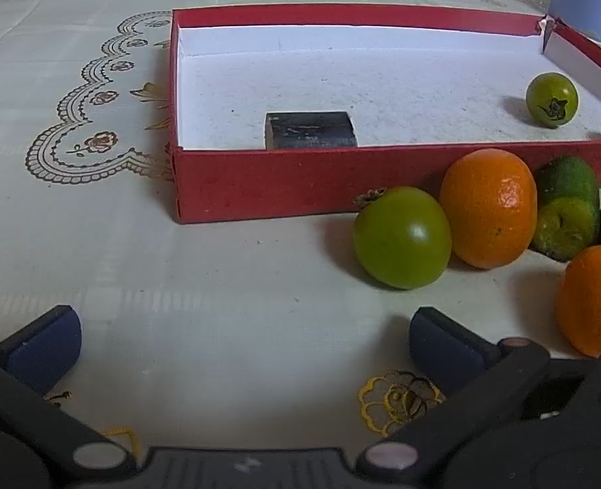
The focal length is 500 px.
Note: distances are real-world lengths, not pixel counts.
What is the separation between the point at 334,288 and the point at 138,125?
0.147 m

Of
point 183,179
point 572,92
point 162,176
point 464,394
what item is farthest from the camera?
point 572,92

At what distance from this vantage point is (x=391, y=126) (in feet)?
0.848

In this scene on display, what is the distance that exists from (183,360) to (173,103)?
0.368ft

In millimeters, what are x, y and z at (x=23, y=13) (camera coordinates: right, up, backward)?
(-284, 236, -417)

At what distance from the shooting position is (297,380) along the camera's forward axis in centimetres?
14.3

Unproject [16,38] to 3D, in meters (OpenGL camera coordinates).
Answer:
(-0.247, 0.177, -0.358)

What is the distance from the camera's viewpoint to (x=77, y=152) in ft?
0.748

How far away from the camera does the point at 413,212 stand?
16.2cm

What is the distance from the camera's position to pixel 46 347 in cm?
11.4

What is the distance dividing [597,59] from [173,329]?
1.173 ft

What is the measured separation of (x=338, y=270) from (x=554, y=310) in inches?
3.30

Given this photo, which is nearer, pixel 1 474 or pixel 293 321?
pixel 1 474

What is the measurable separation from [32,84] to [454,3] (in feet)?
1.490

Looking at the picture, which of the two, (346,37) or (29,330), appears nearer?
(29,330)

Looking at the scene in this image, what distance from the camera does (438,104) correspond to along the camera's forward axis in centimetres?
28.5

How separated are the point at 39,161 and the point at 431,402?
205mm

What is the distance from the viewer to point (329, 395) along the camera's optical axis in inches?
5.52

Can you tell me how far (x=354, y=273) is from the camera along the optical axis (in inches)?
7.02

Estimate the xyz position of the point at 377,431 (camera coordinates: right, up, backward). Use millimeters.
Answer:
(22, -52, -132)

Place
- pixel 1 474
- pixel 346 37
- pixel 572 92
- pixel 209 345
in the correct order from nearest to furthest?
pixel 1 474 → pixel 209 345 → pixel 572 92 → pixel 346 37

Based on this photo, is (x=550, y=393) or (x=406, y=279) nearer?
(x=550, y=393)

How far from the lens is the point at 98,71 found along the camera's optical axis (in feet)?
0.999
